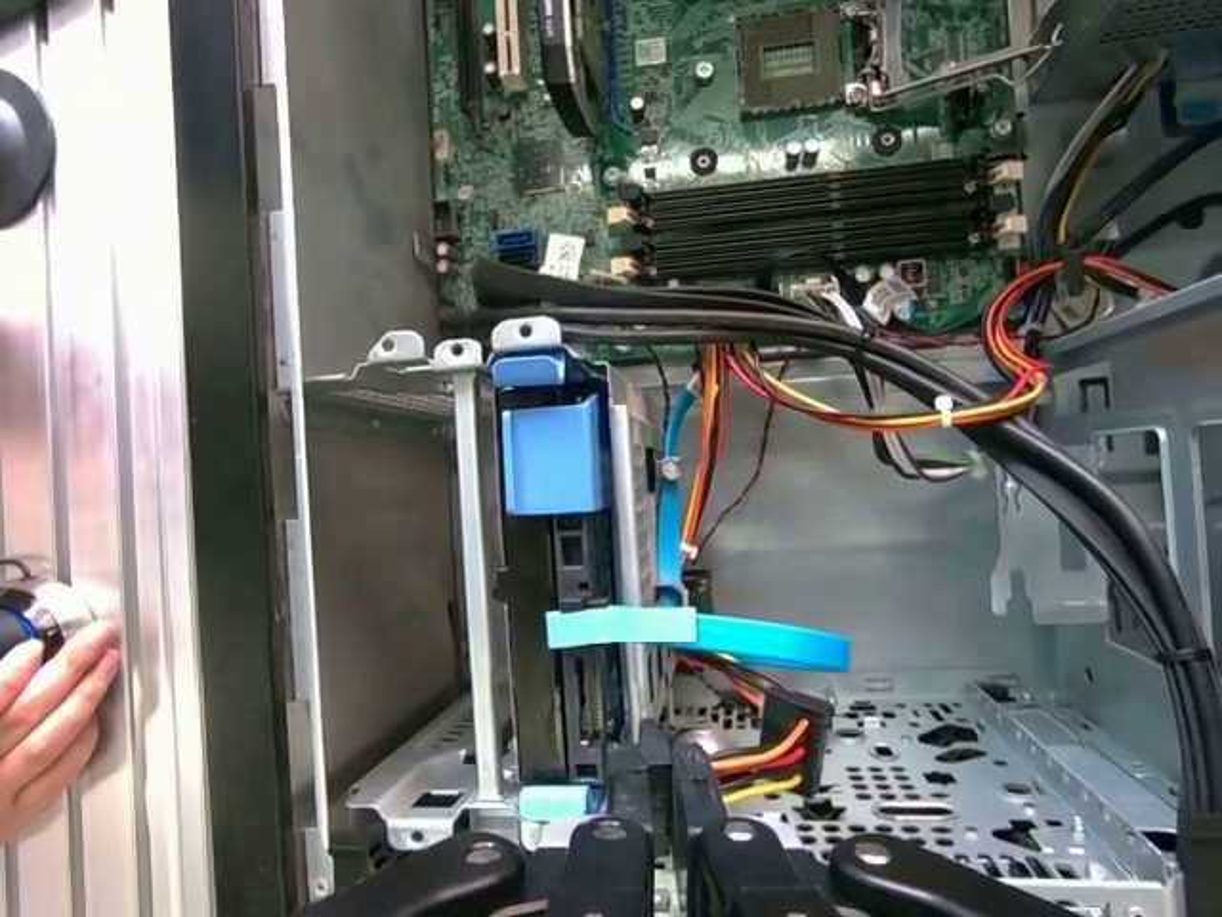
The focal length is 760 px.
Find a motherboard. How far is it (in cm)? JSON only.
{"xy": [715, 144], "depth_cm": 31.8}
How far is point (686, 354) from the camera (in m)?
0.322
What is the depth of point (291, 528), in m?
0.185
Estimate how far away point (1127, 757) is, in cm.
24.0
